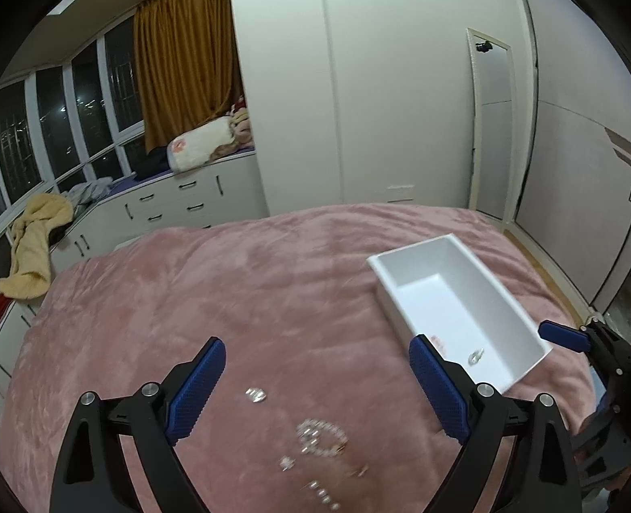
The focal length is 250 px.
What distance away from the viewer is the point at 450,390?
2.62 inches

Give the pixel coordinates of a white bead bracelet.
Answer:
[323,435]

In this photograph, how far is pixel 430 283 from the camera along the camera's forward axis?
1.546 ft

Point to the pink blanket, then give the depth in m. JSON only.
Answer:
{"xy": [232, 284], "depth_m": 0.523}

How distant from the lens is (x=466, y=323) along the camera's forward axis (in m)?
0.39

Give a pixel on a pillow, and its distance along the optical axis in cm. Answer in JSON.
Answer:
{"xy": [200, 148], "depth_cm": 128.1}

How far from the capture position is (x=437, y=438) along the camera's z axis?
0.800 feet

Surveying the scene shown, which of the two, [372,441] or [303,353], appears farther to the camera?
[303,353]

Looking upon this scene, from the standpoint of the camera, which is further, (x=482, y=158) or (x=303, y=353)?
(x=482, y=158)

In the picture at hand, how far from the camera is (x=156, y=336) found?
0.41m

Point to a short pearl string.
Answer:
(324,495)

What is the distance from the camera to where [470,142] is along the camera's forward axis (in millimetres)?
1154

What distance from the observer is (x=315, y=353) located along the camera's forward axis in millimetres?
386

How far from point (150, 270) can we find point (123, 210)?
4.680ft

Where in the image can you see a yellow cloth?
(34, 252)

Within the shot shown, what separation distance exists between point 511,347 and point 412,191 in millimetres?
1232

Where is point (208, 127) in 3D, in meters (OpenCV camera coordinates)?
(-0.646, -0.792, 1.264)

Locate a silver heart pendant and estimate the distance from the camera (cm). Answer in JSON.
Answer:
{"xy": [475, 355], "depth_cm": 33.2}

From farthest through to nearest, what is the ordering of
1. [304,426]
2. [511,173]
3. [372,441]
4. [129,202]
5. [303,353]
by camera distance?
[129,202]
[511,173]
[303,353]
[304,426]
[372,441]

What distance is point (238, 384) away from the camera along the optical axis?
346 mm

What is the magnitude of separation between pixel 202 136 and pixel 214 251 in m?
1.04

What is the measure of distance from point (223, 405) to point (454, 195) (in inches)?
63.33

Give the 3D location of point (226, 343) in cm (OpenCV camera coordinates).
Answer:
(-15.9, 15.5, 40.6)
